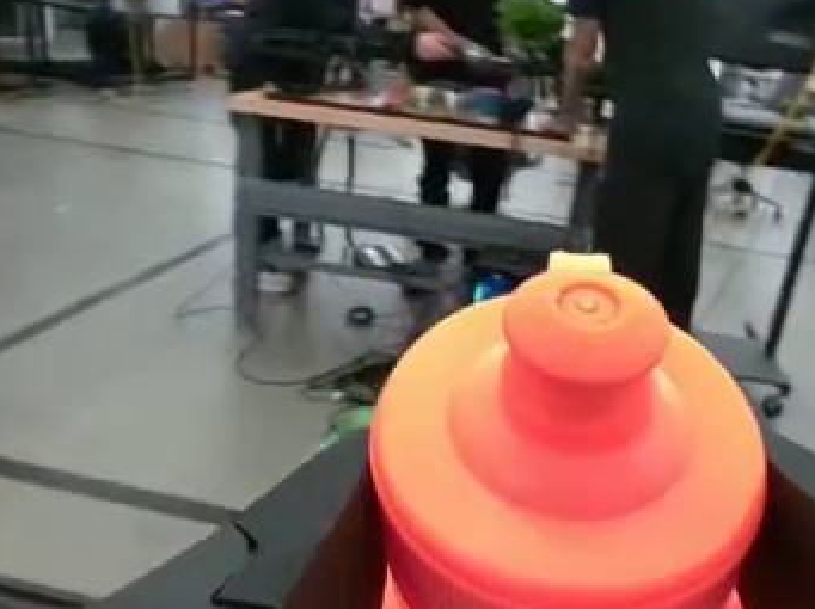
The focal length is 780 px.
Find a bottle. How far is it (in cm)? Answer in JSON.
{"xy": [572, 450], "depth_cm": 8.5}
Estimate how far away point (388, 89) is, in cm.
231.5
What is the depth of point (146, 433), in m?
2.091
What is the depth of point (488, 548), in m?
0.082
